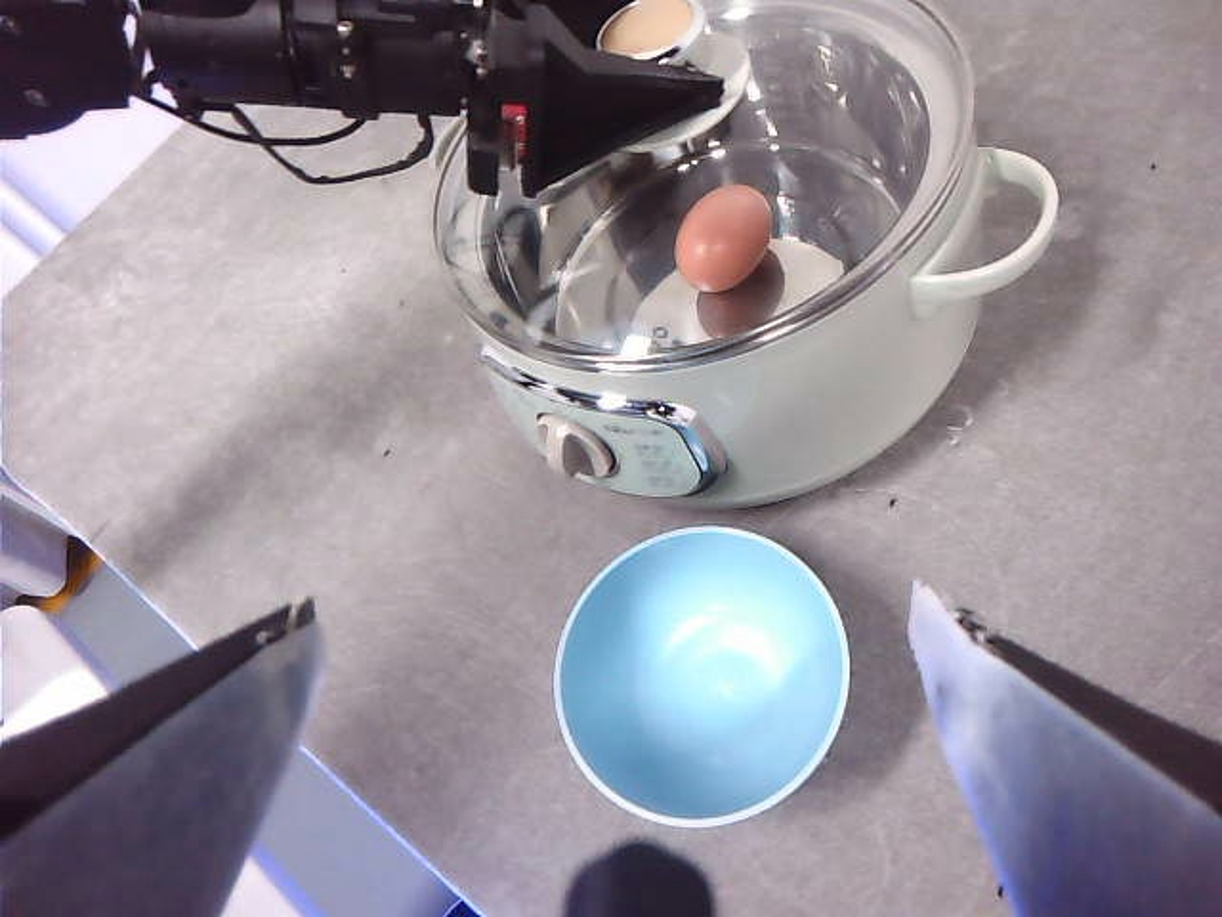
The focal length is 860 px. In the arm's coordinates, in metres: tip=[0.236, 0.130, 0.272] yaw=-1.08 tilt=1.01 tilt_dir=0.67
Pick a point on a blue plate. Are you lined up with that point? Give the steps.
Blue plate: at (699, 673)
Spot straight below the gripper: (795, 896)
Offset right in the picture ≈ -0.033 m
Offset up in the picture ≈ 0.089 m
Picture right, in the arm's axes = (cos(yaw), sin(yaw)) = (cos(-1.08), sin(-1.08)) = (0.471, -0.882)
Picture up, in the arm's axes = (-sin(yaw), cos(yaw)) = (0.882, 0.471)
Move = offset right × picture right + offset up × picture up = -0.033 × (0.471, -0.882) + 0.089 × (0.882, 0.471) = (0.063, 0.071) m
Target = tip + move = (0.236, 0.130) + (0.063, 0.071) = (0.299, 0.201) m
Length of the move = √(0.063² + 0.071²) = 0.095 m
Lined up (within 0.02 m)? 0.095 ≥ 0.02, so no
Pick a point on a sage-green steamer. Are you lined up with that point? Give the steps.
Sage-green steamer: at (858, 383)
Spot straight below the gripper: (795, 896)
Offset right in the picture ≈ 0.052 m
Offset up in the picture ≈ 0.170 m
Picture right, in the arm's axes = (cos(yaw), sin(yaw)) = (cos(-1.08), sin(-1.08)) = (0.471, -0.882)
Picture up, in the arm's axes = (-sin(yaw), cos(yaw)) = (0.882, 0.471)
Move = offset right × picture right + offset up × picture up = 0.052 × (0.471, -0.882) + 0.170 × (0.882, 0.471) = (0.174, 0.034) m
Target = tip + move = (0.236, 0.130) + (0.174, 0.034) = (0.410, 0.164) m
Length of the move = √(0.174² + 0.034²) = 0.177 m
Lined up (within 0.02 m)? 0.177 ≥ 0.02, so no
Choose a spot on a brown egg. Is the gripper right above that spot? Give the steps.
Brown egg: at (728, 235)
Spot straight below the gripper: (795, 896)
Offset right in the picture ≈ 0.006 m (as if seen from straight overhead; perspective puts the point's pixel left of the landing spot)
Offset up in the picture ≈ 0.270 m
Picture right, in the arm's axes = (cos(yaw), sin(yaw)) = (cos(-1.08), sin(-1.08)) = (0.471, -0.882)
Picture up, in the arm's axes = (-sin(yaw), cos(yaw)) = (0.882, 0.471)
Move = offset right × picture right + offset up × picture up = 0.006 × (0.471, -0.882) + 0.270 × (0.882, 0.471) = (0.241, 0.122) m
Target = tip + move = (0.236, 0.130) + (0.241, 0.122) = (0.477, 0.252) m
Length of the move = √(0.241² + 0.122²) = 0.270 m
Lined up (within 0.02 m)? 0.270 ≥ 0.02, so no
